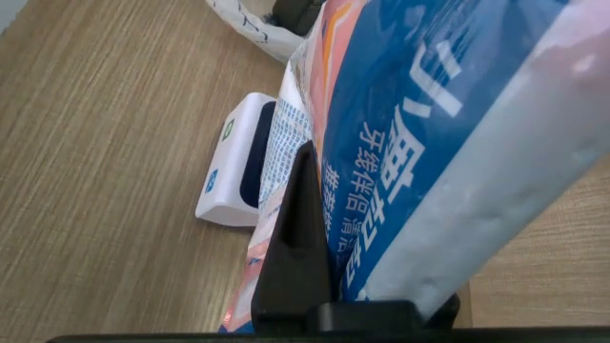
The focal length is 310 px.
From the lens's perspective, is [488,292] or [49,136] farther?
[488,292]

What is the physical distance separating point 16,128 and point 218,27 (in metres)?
0.175

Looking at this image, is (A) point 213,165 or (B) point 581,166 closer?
(B) point 581,166

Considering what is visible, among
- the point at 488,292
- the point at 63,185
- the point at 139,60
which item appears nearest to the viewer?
the point at 63,185

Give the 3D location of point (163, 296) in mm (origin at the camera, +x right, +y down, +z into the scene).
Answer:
(-90, 81, 197)

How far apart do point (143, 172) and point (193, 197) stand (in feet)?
0.122

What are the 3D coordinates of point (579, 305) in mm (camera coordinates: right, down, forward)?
(226, 112, 253)

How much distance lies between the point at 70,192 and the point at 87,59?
98 mm

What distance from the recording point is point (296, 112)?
5.11 inches

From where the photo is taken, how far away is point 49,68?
0.206 meters

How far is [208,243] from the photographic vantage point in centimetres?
22.2

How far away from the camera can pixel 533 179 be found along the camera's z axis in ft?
0.137

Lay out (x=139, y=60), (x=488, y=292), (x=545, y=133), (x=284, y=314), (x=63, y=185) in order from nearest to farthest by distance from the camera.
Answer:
1. (x=545, y=133)
2. (x=284, y=314)
3. (x=63, y=185)
4. (x=139, y=60)
5. (x=488, y=292)

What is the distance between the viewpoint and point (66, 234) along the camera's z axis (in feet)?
0.598

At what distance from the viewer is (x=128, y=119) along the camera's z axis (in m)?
0.220

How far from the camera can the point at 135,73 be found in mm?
234

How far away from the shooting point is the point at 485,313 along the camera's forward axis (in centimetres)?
30.9

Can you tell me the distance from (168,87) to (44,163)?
97 millimetres

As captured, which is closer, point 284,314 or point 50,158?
point 284,314

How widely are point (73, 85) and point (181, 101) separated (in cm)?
7.0

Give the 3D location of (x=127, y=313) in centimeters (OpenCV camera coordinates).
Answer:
(-10.7, 8.7, 18.5)

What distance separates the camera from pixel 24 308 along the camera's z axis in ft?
0.539

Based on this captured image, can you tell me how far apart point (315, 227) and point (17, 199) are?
0.191 meters
